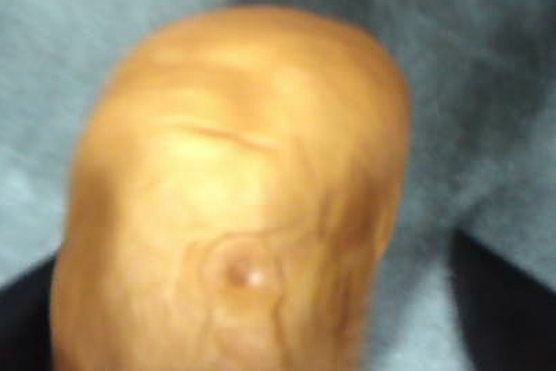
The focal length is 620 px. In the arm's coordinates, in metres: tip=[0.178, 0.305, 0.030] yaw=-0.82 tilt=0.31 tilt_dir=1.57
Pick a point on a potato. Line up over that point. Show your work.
Potato: pixel (234, 231)
Spot straight below the gripper: (276, 253)
Gap right in the image ≈ 0.004 m
Gap up in the image ≈ 0.021 m
Image right, in the arm's axes = (cos(yaw), sin(yaw)) = (cos(-0.82), sin(-0.82)) = (0.682, -0.731)
Image up, in the arm's axes = (-sin(yaw), cos(yaw)) = (0.731, 0.682)
Move = gap right * image right + gap up * image up = 0.004 * (0.682, -0.731) + 0.021 * (0.731, 0.682) = (0.018, 0.011) m
New position = tip + move = (0.178, 0.305) + (0.018, 0.011) = (0.196, 0.316) m
Distance to move = sqrt(0.018^2 + 0.011^2) = 0.021 m
Already lined up (within 0.02 m)? 0.021 >= 0.02, so no
